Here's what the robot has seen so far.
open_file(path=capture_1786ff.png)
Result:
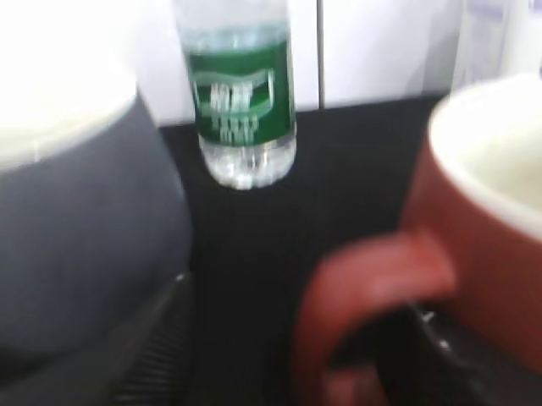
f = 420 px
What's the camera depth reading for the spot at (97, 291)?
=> 0.142 m
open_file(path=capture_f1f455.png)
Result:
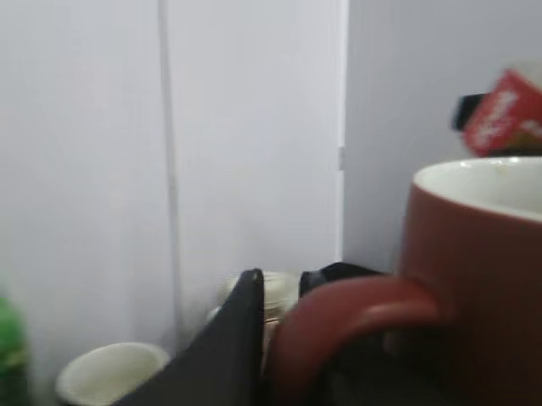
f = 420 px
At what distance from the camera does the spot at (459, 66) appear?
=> 0.674 m
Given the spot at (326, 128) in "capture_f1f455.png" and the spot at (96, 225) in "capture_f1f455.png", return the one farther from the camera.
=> The spot at (326, 128) in "capture_f1f455.png"
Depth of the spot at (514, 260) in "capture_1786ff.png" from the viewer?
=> 0.082 m
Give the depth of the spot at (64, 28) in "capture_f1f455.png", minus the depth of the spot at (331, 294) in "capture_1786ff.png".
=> 0.259 m
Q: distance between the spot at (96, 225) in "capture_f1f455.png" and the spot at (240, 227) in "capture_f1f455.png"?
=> 0.218 m
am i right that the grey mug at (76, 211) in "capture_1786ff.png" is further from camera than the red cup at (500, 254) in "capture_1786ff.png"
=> Yes
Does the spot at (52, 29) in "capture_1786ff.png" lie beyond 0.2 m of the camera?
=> Yes
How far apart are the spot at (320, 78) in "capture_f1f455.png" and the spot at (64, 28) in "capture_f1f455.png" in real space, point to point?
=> 0.454 m
